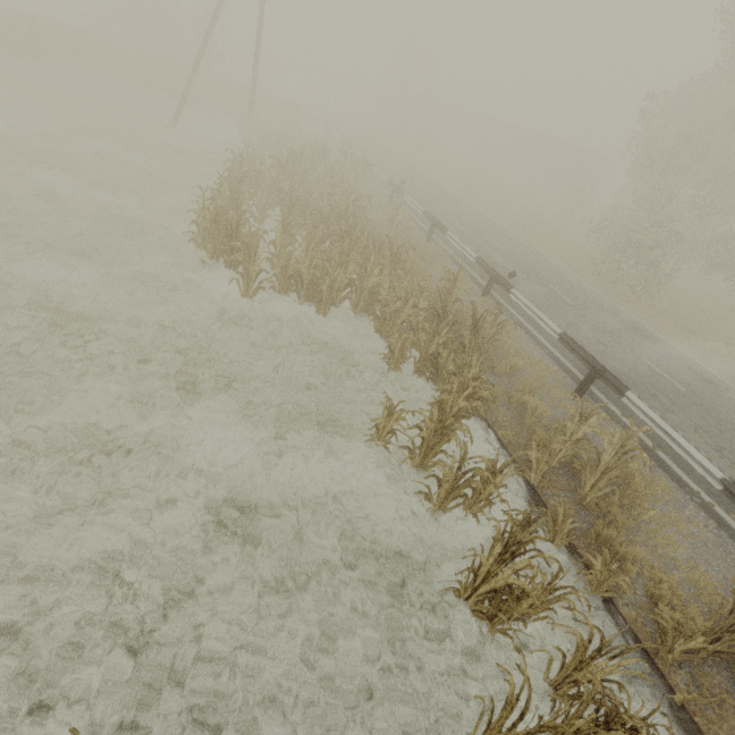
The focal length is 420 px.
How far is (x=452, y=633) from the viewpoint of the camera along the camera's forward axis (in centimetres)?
537

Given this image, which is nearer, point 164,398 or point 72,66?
point 164,398

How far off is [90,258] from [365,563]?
942 cm

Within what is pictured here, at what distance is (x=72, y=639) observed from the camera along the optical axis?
4125 millimetres

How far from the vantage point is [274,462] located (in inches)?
267

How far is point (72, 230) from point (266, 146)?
1542 centimetres

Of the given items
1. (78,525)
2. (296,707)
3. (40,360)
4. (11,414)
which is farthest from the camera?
(40,360)

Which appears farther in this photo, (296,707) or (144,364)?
(144,364)

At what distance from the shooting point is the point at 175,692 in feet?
13.2

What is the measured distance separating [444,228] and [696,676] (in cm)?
1540

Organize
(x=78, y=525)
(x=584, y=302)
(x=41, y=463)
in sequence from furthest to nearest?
1. (x=584, y=302)
2. (x=41, y=463)
3. (x=78, y=525)

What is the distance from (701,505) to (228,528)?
8773mm

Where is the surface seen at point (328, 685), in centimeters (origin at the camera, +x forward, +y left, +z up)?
(448, 43, -348)

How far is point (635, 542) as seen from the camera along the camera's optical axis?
6939 millimetres

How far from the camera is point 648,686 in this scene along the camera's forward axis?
531cm

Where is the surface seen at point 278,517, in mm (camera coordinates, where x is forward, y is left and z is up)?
(5974, 1286, -2165)

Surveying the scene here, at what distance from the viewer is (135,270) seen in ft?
33.4

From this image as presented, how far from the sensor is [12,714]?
11.7 ft

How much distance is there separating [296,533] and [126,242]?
943 cm

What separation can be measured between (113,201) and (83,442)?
10031 millimetres

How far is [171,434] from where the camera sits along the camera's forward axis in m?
6.59

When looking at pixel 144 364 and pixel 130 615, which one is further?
pixel 144 364

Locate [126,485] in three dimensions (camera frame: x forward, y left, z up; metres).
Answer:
(5.66, 3.30, -1.63)
